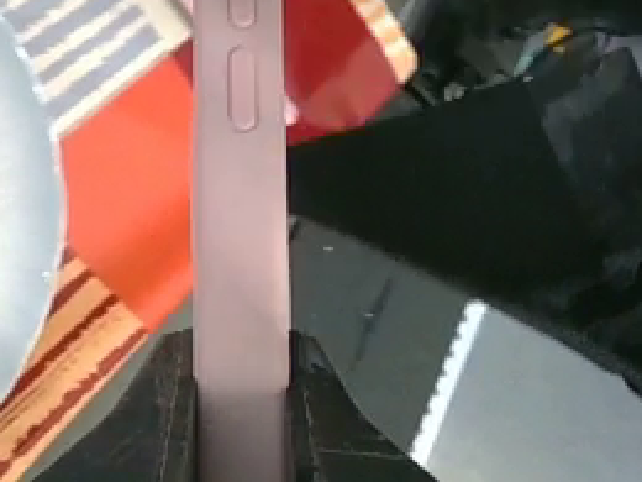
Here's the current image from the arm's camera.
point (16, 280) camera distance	32.3 centimeters
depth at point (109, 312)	38.1 centimeters
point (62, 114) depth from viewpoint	38.1 centimeters
